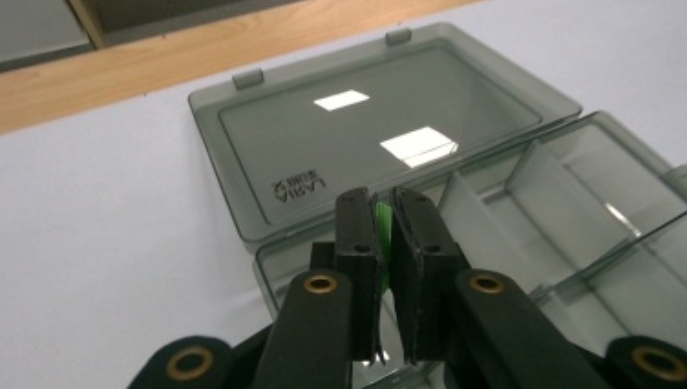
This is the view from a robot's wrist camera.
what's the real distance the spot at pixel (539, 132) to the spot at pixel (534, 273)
Approx. 8.7cm.
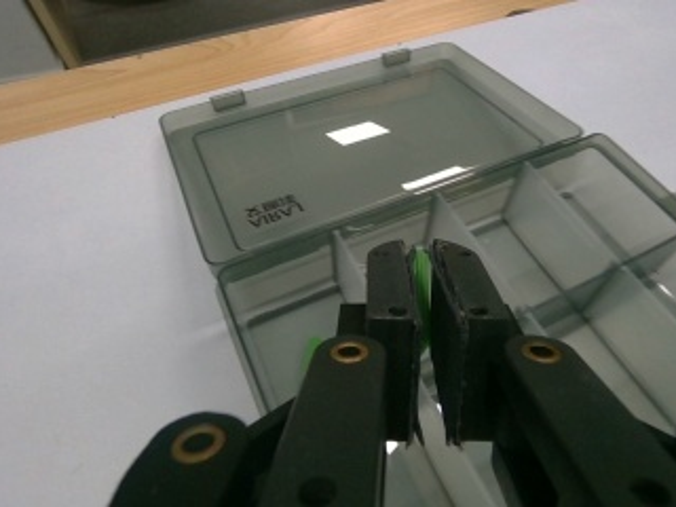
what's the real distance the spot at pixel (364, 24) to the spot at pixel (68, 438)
Approx. 35.8cm.
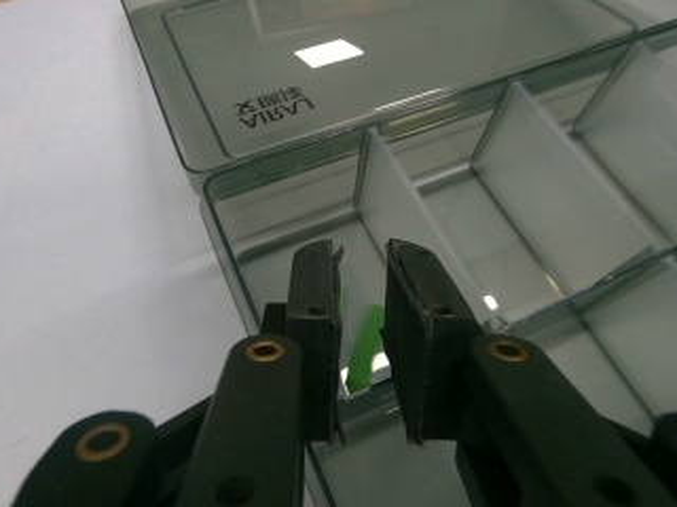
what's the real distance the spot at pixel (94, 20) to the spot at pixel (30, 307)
Approx. 13.7cm.
